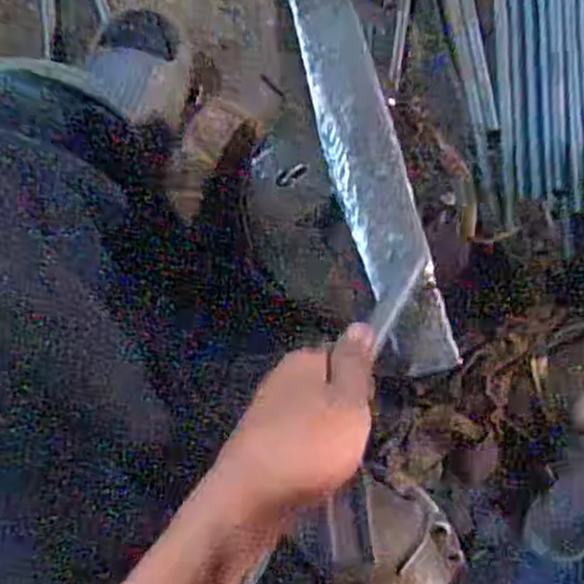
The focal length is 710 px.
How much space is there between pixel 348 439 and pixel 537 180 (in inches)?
20.37

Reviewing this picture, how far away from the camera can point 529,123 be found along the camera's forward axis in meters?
0.773

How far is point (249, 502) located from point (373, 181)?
0.723 feet

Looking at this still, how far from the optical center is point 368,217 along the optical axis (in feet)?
1.444

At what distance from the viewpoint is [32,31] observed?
787 millimetres

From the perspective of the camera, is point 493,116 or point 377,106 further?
point 493,116

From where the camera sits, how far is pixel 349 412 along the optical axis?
34.7 centimetres

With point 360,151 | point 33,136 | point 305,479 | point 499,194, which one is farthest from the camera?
point 499,194

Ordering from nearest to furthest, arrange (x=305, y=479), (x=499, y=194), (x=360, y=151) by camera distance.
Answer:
(x=305, y=479) → (x=360, y=151) → (x=499, y=194)

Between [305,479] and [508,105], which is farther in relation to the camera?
[508,105]

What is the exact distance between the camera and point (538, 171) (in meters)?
0.763

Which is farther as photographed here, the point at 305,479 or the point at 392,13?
the point at 392,13

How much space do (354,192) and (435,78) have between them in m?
0.397

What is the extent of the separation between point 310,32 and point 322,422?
247 mm

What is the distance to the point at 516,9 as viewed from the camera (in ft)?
2.577

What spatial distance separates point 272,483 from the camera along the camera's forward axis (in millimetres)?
314

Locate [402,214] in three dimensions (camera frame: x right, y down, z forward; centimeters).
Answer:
(6.8, -4.7, 44.1)

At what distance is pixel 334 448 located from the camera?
335 millimetres

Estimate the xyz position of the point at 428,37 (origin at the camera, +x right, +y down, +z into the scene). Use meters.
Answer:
(0.147, -0.270, 0.788)

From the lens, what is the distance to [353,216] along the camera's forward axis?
1.450ft

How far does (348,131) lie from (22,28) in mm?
493

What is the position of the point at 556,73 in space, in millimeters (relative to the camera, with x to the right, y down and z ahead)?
(284, -232, 777)

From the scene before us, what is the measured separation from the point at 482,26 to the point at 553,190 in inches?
7.51
